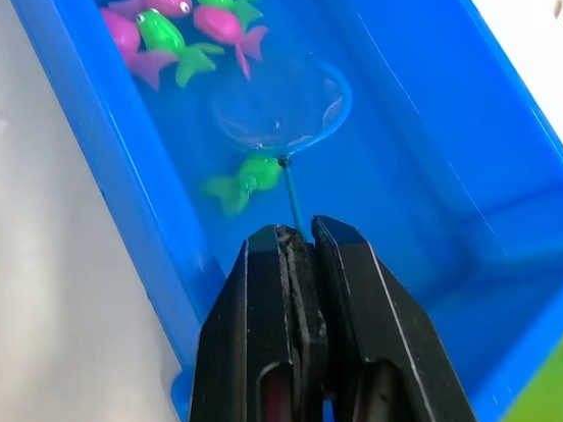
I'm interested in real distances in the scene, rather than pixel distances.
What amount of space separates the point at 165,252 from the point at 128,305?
6.5 centimetres

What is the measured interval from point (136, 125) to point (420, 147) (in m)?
0.175

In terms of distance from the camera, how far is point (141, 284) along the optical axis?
0.492ft

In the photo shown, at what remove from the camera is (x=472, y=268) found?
21.9 cm

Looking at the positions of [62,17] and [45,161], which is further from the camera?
[45,161]

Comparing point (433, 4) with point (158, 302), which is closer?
point (158, 302)

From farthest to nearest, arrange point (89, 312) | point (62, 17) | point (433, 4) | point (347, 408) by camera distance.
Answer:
point (433, 4) > point (89, 312) > point (62, 17) > point (347, 408)

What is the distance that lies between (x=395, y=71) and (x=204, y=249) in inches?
7.03

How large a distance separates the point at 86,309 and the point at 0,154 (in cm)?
6.6

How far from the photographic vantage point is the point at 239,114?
17.5 cm

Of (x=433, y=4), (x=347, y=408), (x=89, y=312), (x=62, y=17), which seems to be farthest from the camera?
(x=433, y=4)

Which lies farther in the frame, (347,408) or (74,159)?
(74,159)

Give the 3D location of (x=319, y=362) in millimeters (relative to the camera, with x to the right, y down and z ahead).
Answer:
(6, 23, 62)

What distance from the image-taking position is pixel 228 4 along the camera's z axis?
7.62 inches

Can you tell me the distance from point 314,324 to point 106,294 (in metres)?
0.108

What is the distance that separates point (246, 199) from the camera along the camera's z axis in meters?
0.167

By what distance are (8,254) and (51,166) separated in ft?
0.117

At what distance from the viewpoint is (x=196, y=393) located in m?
0.055

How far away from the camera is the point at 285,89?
18.3 centimetres

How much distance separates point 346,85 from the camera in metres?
0.187

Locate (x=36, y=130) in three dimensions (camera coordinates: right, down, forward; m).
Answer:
(-0.095, -0.031, 0.152)

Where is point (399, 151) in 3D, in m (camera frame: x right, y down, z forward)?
(0.066, -0.034, 0.226)

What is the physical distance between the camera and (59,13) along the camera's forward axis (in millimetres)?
101
